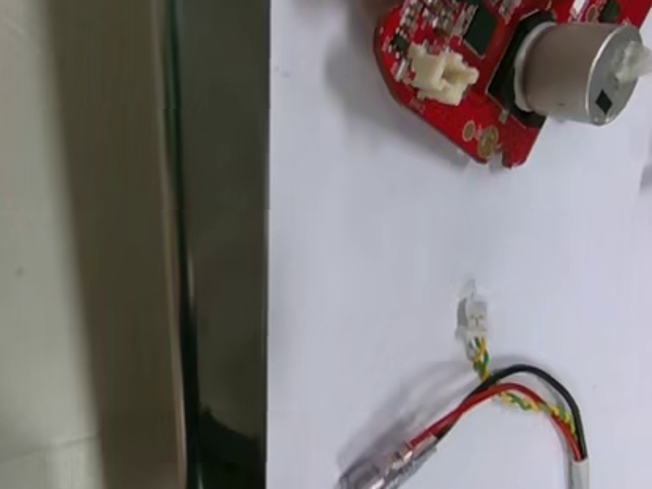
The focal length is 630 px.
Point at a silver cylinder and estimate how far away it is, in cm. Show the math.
Position in the image: (556, 70)
Opposite edges: (515, 71), (614, 74)
Size in pixels = √((614 - 515)² + (74 - 71)²) = 99 px
Actual size ≈ 1.5 cm
Distance = focal length × actual size / size in pixels = 630 × 1.5 / 99 = 9.5 cm
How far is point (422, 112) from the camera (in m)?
0.10
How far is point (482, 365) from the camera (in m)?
0.15
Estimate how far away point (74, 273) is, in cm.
9.8
